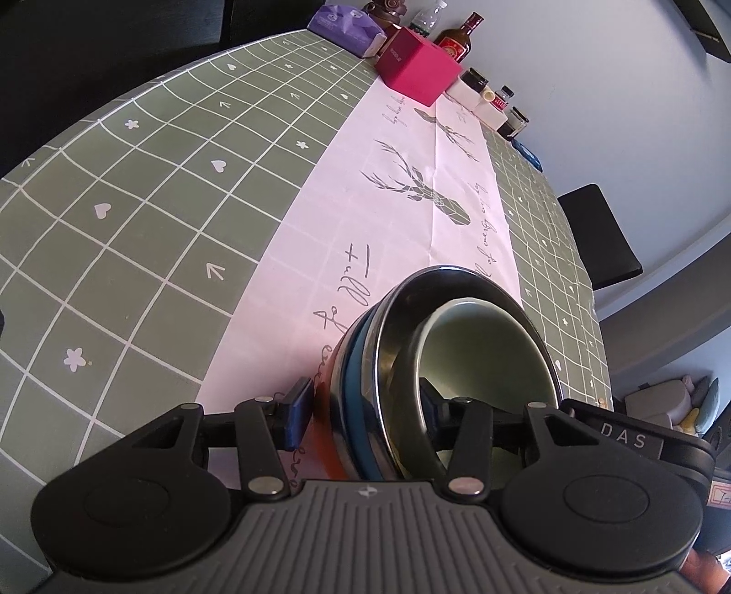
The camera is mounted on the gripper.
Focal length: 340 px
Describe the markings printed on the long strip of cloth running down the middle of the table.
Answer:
It has deer heads with antlers and cursive lettering printed on it.
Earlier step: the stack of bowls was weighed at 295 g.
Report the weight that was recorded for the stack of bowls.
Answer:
295 g
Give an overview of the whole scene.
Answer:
A gripper is positioned at a stack of nested bowls on a table with a green checked cover and a pale runner. At the far end of the table are a pink box, a purple pack, bottles and some jars. Dark chairs stand beside the table.
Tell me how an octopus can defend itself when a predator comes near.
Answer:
An octopus can squirt a cloud of ink to confuse the predator and escape.
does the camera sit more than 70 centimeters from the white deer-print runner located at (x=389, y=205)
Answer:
No.
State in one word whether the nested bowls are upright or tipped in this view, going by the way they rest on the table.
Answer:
Upright
